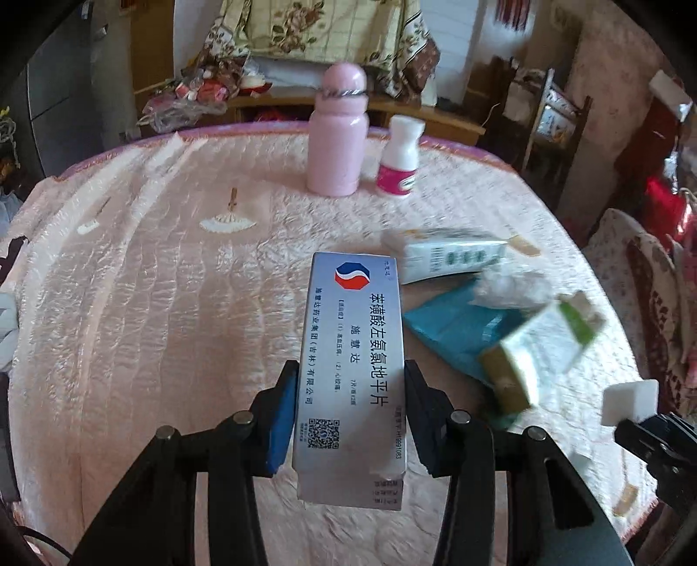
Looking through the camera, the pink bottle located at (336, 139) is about 26 cm away.
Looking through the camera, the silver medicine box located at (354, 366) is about 11 cm away.
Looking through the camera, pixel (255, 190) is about 32 cm away.
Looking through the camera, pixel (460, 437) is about 7 cm away.
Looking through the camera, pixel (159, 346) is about 17 cm away.
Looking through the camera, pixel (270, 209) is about 29 cm away.
